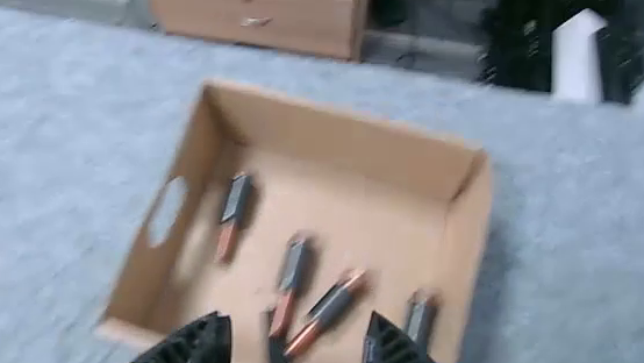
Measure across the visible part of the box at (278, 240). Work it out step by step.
Actual size: about 19.3 cm
Opposite edges: (153, 201), (470, 301)
Size in the image = sqrt((470 - 153)^2 + (301 - 201)^2) = 332 px
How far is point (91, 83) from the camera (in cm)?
42.5
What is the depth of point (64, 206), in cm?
38.9
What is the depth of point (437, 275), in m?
0.337
